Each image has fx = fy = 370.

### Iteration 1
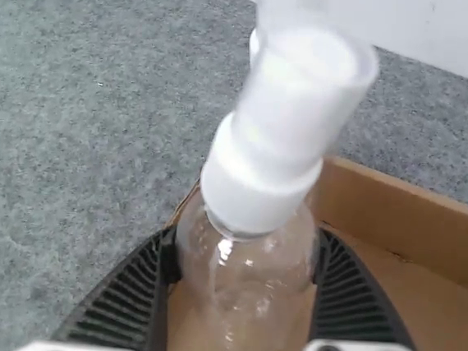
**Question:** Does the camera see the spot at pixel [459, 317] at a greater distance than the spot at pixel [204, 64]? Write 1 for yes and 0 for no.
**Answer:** 0


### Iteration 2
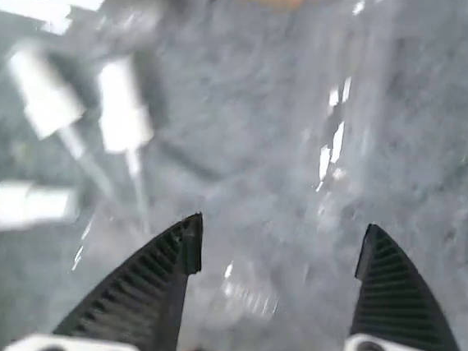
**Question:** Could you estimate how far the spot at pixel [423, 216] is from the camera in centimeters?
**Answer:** About 21.8 cm

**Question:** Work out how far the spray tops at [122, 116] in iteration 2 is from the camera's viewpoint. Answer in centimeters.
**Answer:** About 19.0 cm

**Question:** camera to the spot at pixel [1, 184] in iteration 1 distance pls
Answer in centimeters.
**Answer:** About 24.6 cm


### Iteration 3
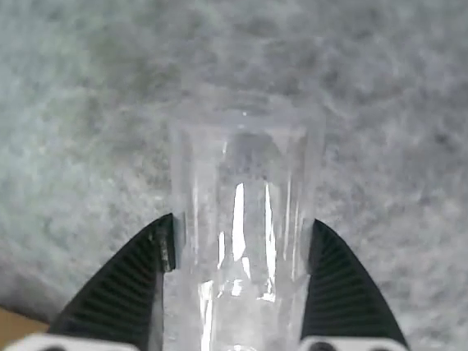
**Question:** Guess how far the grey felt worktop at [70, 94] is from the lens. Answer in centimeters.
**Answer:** About 12.5 cm

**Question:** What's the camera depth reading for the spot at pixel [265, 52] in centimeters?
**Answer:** About 11.4 cm

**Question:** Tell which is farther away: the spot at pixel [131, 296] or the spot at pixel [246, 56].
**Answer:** The spot at pixel [246, 56]

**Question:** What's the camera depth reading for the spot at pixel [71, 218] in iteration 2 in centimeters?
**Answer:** About 22.5 cm

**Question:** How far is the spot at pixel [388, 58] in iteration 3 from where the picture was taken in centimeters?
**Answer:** About 11.3 cm

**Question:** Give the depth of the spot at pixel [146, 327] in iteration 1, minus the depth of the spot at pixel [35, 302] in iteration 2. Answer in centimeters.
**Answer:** -15.7 cm

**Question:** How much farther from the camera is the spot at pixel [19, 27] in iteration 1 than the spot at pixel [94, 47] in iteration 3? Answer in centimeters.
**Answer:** 24.3 cm

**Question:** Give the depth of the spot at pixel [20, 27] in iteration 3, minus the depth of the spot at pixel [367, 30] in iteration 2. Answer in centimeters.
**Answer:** -7.4 cm

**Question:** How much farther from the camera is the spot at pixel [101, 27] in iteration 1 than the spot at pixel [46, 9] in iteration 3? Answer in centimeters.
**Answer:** 24.5 cm

